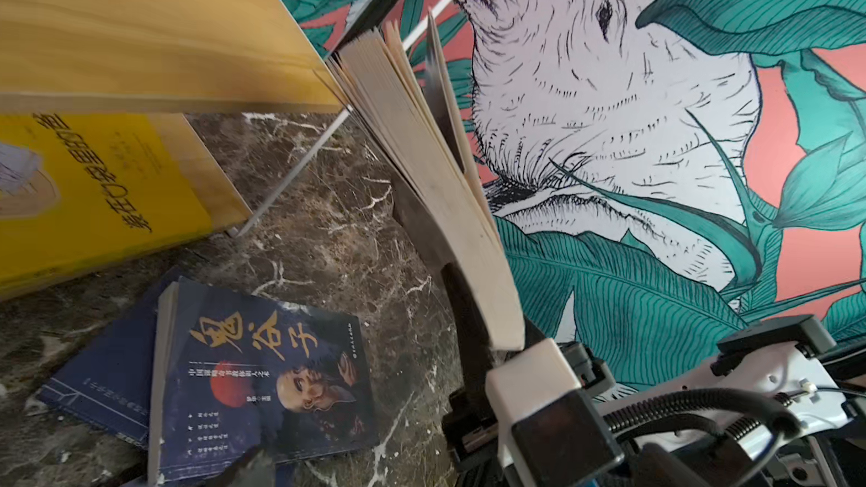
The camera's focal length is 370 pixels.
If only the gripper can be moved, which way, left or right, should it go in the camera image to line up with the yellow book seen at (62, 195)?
left
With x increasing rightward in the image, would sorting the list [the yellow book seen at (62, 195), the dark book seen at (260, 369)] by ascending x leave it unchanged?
yes
